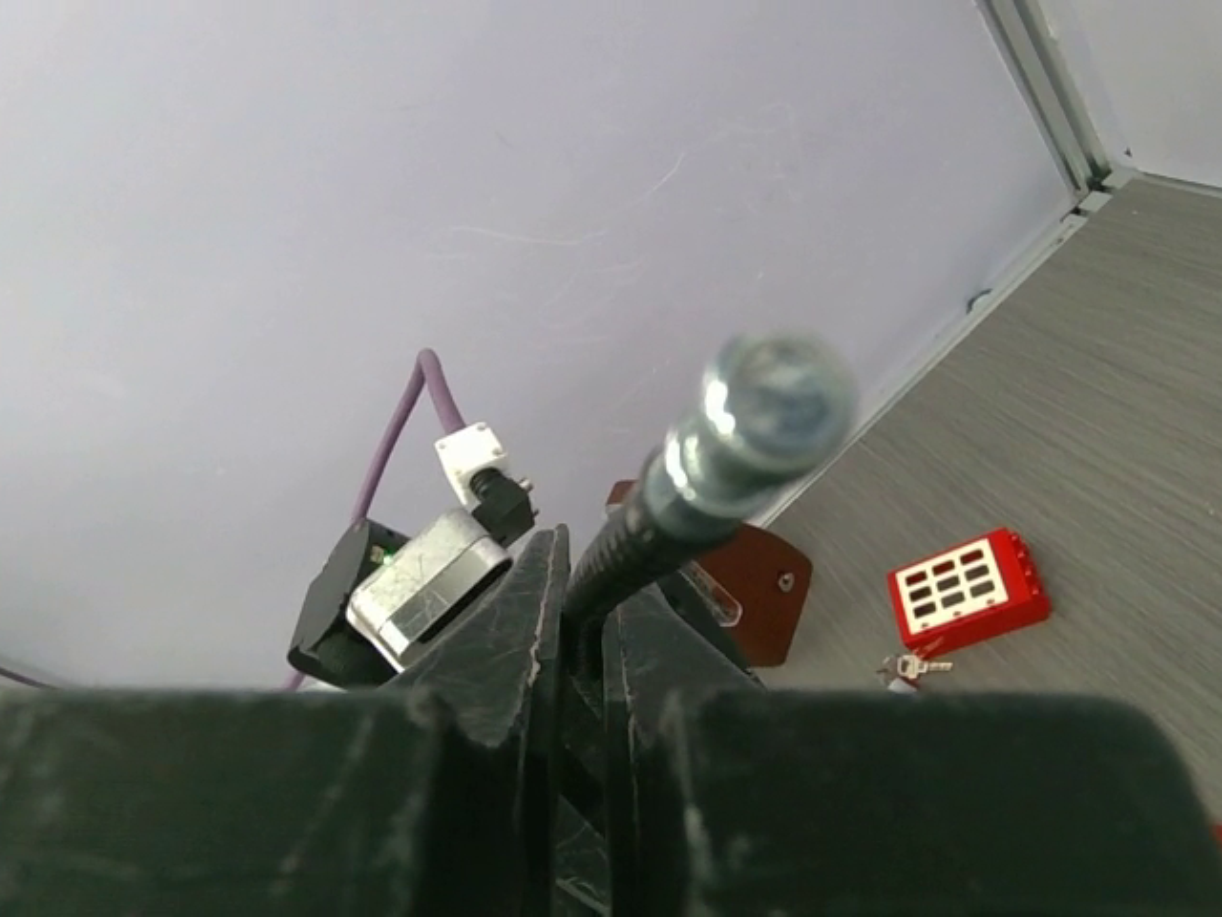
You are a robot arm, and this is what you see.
Does the red lock block surpass 0.03 m in width? Format: JSON
Answer: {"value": true}
Depth reading at the red lock block, in metres? Format: JSON
Answer: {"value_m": 0.593}
What's your best estimate of how long the red lock block is, in metres? Format: JSON
Answer: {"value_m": 0.103}
